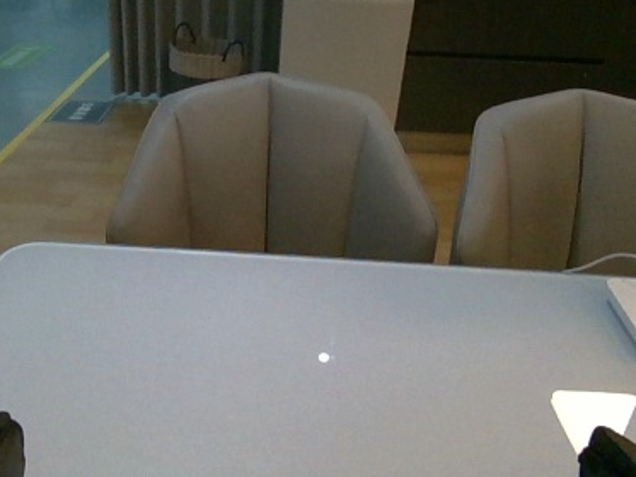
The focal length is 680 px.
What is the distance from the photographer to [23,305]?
718 millimetres

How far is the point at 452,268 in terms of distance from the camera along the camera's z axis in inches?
35.38

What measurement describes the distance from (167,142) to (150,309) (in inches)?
10.67

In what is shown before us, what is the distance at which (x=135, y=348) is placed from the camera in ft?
2.20

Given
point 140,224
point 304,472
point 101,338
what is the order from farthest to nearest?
point 140,224 → point 101,338 → point 304,472

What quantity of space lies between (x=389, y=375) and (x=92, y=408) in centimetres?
28.6

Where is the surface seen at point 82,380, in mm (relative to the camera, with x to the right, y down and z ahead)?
(-222, 134, 614)

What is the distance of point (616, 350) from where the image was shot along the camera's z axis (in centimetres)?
75.9

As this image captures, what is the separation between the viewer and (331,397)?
0.63 m

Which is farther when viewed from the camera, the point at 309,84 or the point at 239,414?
the point at 309,84

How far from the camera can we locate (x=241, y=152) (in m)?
0.95

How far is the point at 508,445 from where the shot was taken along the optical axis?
1.967 feet

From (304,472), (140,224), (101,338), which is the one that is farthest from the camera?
(140,224)

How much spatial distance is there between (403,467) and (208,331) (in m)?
0.26

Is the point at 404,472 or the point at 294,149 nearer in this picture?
the point at 404,472

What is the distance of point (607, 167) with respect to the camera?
98.3cm

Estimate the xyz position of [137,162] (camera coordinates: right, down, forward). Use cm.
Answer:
(-24.4, -10.2, 90.8)

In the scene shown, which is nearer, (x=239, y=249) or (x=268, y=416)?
(x=268, y=416)

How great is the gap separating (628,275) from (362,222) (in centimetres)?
36.8

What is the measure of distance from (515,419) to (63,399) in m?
0.41

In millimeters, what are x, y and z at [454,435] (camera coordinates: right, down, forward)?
(119, 173, 603)

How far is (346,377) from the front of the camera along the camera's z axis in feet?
2.17

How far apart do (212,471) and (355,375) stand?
0.19m
